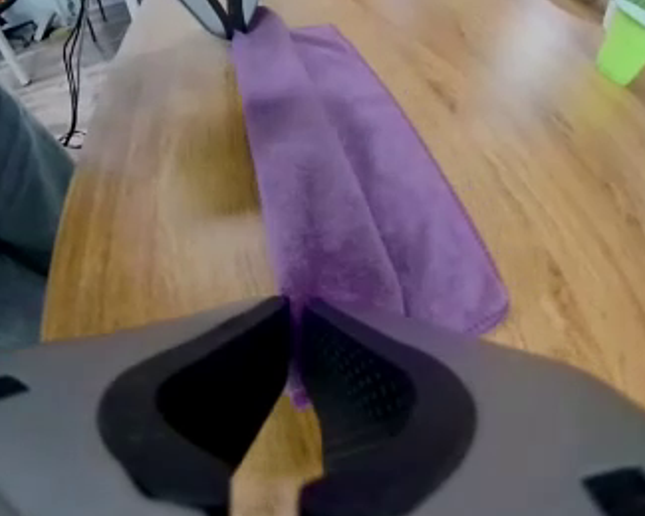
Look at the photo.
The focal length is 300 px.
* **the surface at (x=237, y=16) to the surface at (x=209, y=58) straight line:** 4.5 cm
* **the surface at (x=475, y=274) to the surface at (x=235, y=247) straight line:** 11.7 cm
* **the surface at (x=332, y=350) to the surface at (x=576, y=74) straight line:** 34.7 cm
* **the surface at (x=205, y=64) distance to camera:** 19.8 cm
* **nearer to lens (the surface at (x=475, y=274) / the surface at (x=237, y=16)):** the surface at (x=475, y=274)
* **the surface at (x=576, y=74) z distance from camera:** 21.6 cm
